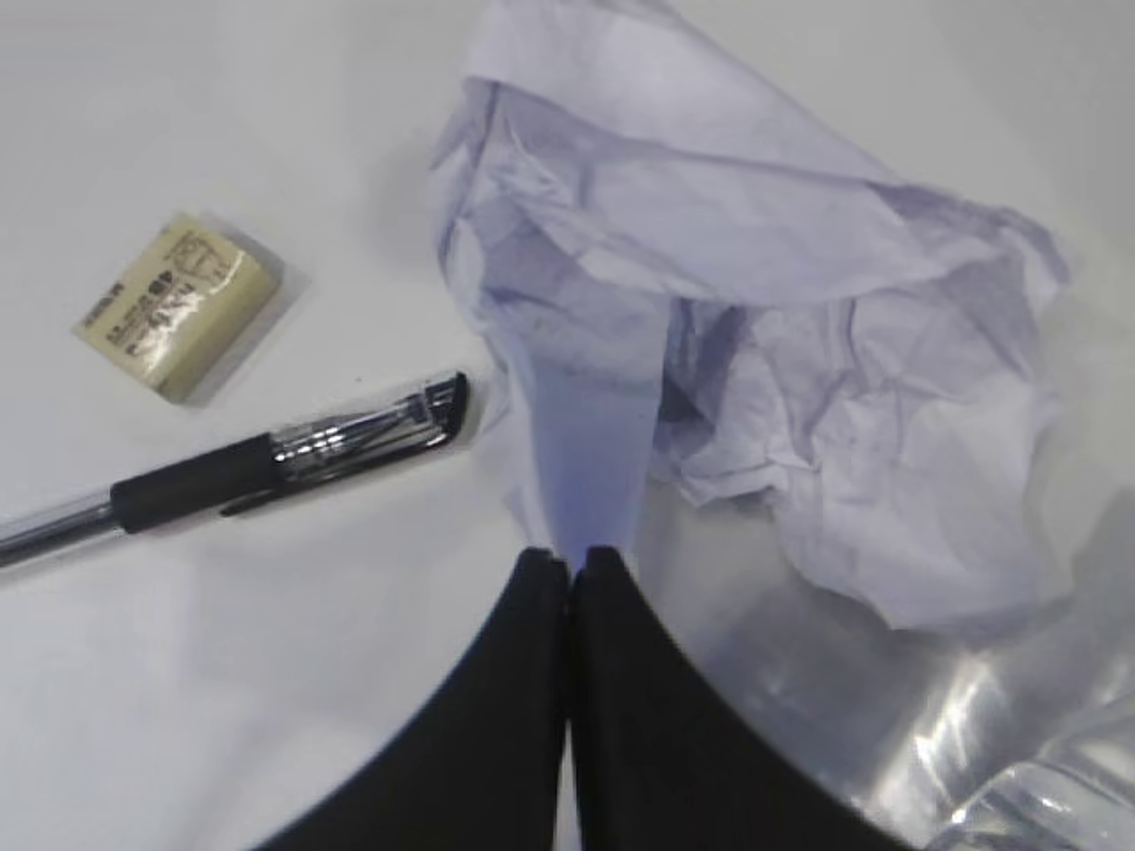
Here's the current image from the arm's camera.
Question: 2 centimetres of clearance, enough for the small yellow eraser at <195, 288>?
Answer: No

